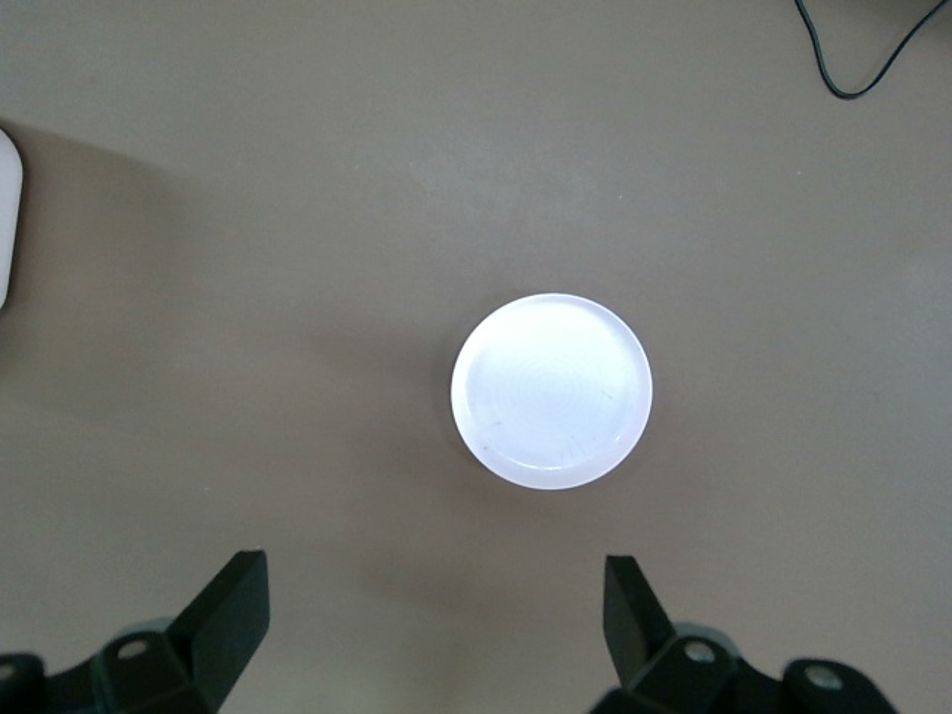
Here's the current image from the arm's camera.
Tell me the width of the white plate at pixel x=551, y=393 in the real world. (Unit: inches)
7.4in

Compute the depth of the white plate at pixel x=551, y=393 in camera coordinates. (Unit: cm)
54.8cm

